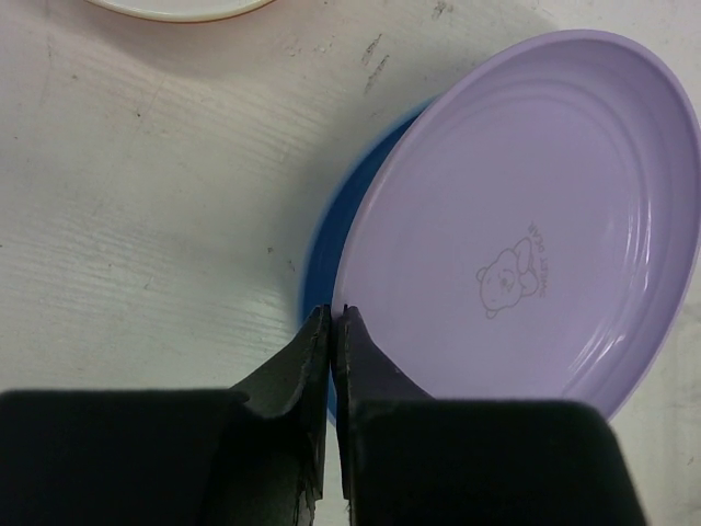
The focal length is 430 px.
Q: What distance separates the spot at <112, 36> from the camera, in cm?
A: That's 16.0 cm.
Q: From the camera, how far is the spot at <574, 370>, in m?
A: Approximately 0.223 m.
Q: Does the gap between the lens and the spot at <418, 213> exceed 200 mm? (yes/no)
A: no
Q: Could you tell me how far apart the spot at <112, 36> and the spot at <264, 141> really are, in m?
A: roughly 0.067 m
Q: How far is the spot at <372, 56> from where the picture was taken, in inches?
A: About 7.3 in.
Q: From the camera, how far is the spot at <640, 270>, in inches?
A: Depth: 8.5 in.
